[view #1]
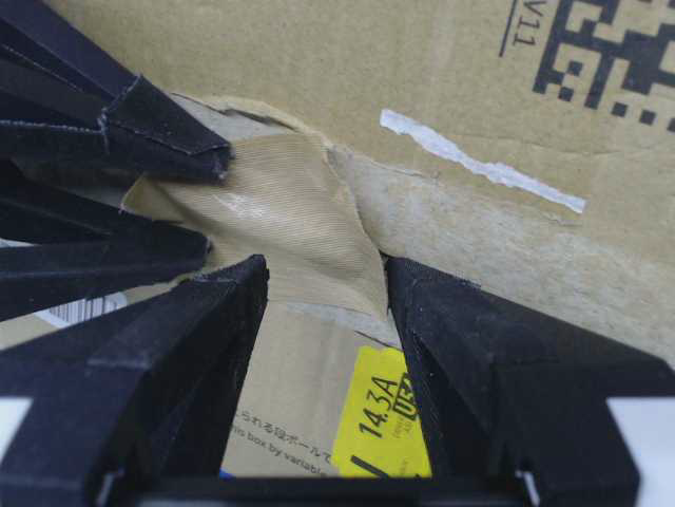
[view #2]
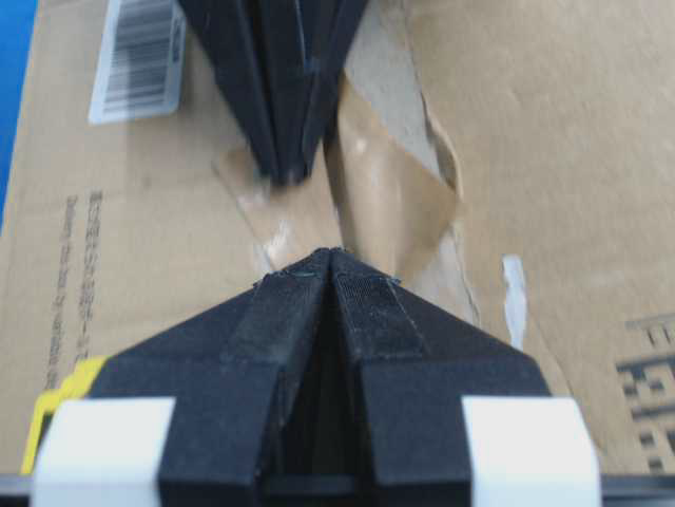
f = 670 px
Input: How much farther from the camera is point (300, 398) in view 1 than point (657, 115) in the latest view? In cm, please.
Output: 3.6 centimeters.
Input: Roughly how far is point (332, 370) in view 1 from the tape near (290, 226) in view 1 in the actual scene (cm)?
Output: 4.7 centimeters.
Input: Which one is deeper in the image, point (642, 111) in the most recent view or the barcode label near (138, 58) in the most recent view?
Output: The barcode label near (138, 58) in the most recent view.
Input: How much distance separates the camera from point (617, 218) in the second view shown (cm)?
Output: 15.5 centimeters.
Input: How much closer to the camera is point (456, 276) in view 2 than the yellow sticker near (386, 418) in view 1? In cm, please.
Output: 3.1 centimeters.
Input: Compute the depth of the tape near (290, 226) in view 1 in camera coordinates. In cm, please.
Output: 16.6 centimeters.
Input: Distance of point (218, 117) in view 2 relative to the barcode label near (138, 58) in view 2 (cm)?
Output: 4.0 centimeters.
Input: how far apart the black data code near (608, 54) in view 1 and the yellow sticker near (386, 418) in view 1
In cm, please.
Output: 11.0 centimeters.
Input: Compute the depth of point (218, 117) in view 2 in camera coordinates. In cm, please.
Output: 19.4 centimeters.
